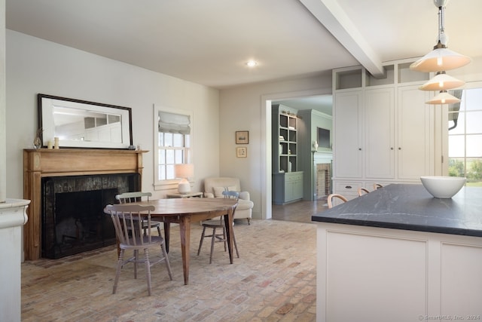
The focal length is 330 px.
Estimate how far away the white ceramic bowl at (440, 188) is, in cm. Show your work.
Edges: (420, 180), (466, 180)
Real span ≈ 33.3 cm
Apparent span = 466 - 420 = 46 px
Depth = focal length * real span / apparent span = 330 * 33.3 / 46 = 238.9 cm
